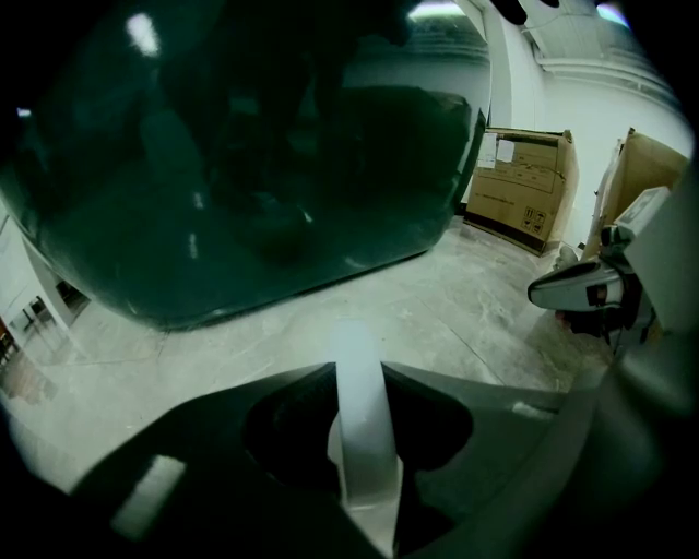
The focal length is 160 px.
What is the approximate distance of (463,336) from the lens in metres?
0.19

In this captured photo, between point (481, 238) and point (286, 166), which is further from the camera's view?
point (481, 238)

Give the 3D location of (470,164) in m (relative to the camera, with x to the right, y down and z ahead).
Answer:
(0.236, -0.237, 0.247)

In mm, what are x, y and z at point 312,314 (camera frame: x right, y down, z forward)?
(-53, 45, 221)

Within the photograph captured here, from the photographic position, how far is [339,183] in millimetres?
156

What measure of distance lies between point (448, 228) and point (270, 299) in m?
0.74

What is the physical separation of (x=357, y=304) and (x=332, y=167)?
7.01 inches

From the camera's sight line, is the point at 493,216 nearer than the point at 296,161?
No

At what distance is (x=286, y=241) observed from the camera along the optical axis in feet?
0.56

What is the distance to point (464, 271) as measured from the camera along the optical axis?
331 mm

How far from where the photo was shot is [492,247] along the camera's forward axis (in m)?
0.49

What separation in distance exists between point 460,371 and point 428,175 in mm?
264

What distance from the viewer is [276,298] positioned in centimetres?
21.9

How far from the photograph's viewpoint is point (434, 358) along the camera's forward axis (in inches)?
6.51

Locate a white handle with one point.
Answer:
(362, 425)

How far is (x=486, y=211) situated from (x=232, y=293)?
1.01m

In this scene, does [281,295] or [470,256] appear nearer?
[281,295]

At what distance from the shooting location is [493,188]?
58.2 cm
